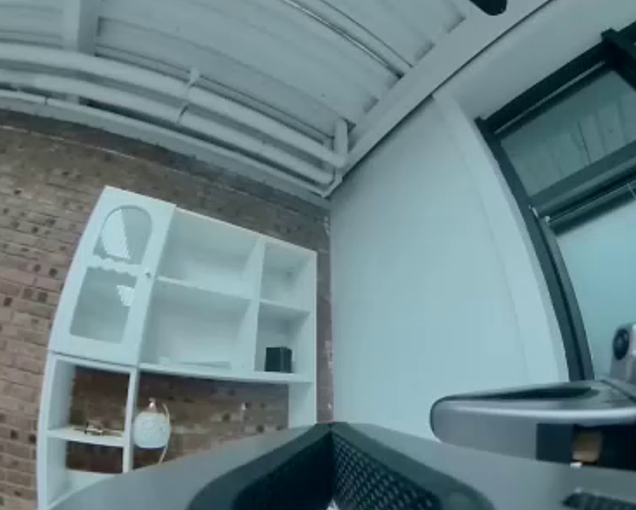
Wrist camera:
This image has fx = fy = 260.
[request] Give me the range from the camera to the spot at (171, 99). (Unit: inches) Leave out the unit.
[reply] 49.2
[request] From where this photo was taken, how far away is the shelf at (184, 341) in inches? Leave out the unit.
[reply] 40.2
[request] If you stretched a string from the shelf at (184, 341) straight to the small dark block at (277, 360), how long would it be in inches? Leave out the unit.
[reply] 16.5
